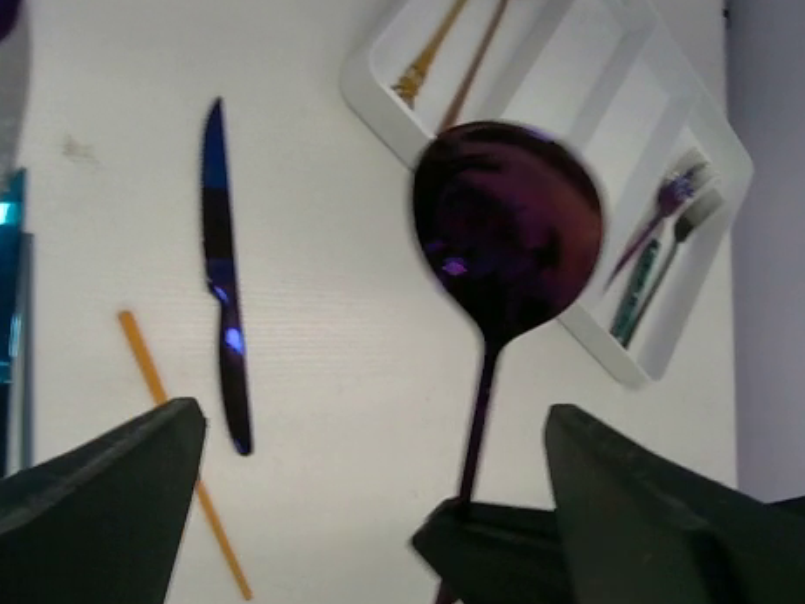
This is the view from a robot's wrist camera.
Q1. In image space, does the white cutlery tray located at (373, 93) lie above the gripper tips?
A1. Yes.

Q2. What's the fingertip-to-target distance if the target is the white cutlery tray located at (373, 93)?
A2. 0.328 m away.

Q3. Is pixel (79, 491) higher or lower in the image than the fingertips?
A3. Pixel (79, 491) is lower in the image.

